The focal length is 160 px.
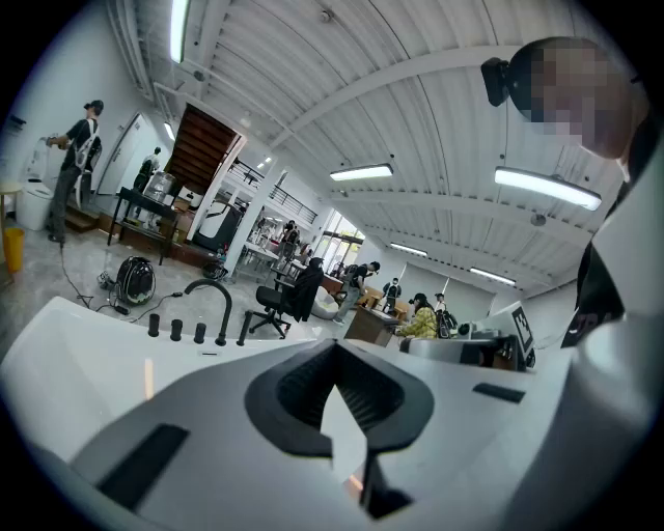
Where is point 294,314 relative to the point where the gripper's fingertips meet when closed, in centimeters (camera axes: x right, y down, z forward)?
(-43.6, 50.5, 154.9)

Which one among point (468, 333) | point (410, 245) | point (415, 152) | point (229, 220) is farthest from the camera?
point (410, 245)

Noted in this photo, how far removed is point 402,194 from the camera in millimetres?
2463

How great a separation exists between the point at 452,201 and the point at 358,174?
1495 mm

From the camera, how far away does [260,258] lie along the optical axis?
2.819 meters

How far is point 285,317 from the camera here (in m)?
2.185

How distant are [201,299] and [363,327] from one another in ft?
6.470

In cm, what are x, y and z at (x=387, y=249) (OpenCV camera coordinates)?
(149.9, -41.4, 414.9)

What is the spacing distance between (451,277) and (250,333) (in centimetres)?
460.2

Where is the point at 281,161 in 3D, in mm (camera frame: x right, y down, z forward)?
(-976, -1974, 2592)

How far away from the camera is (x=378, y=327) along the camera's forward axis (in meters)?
1.646

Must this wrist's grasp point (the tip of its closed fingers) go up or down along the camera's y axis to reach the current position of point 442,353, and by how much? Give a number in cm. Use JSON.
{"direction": "down", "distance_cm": 2.8}

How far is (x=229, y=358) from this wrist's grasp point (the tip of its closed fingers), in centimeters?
63.5

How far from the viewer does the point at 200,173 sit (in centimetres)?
246.4

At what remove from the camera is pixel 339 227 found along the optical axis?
424.7 centimetres

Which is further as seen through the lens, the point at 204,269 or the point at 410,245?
the point at 410,245

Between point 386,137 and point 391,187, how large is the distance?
1.008 meters

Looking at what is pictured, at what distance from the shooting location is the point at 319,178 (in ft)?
10.337

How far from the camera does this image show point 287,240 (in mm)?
3310

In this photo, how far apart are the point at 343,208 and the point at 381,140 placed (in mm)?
2167

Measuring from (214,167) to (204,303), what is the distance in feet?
9.639

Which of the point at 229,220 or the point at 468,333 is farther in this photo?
the point at 229,220

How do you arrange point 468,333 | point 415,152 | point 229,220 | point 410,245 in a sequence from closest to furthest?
point 468,333 → point 415,152 → point 229,220 → point 410,245

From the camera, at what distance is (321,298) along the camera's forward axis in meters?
3.127

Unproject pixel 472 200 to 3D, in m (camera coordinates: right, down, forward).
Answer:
(2.016, -0.924, 1.720)

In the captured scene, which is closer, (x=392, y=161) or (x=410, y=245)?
(x=392, y=161)

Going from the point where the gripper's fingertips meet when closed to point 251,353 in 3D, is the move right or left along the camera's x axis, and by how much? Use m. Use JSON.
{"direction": "left", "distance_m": 0.353}
